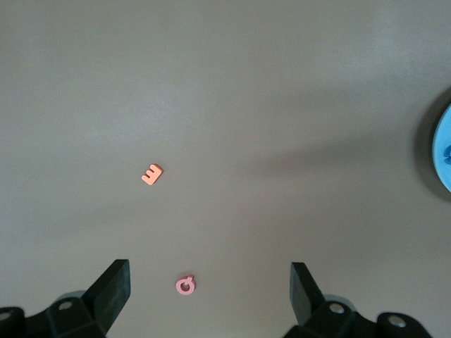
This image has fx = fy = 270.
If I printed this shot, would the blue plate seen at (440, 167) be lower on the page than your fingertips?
no
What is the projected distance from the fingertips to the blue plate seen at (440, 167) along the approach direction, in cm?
24.0
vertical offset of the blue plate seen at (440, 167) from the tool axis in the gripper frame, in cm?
up: 4.8
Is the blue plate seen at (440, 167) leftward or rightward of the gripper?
right
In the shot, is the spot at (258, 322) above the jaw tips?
no
